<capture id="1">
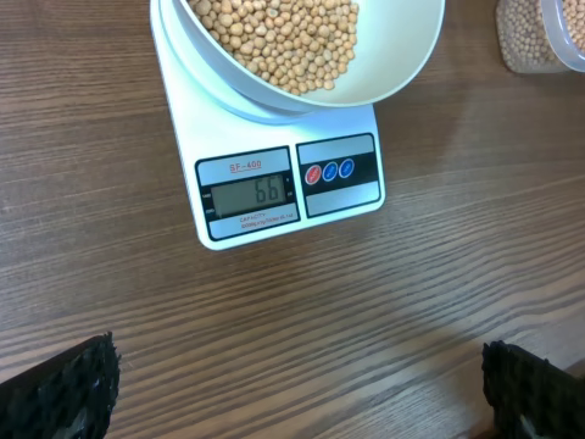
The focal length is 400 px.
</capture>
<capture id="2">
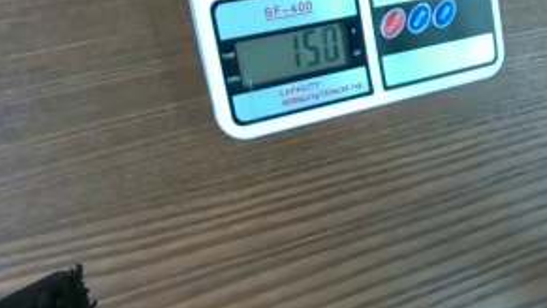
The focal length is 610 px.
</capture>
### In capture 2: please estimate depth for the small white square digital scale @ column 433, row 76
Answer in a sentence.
I'd say 29.5 cm.

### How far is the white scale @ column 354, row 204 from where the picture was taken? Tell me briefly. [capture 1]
Close to 31.0 cm.

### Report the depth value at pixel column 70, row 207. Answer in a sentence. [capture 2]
I'd estimate 27.7 cm.

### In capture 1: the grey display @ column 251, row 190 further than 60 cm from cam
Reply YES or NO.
NO

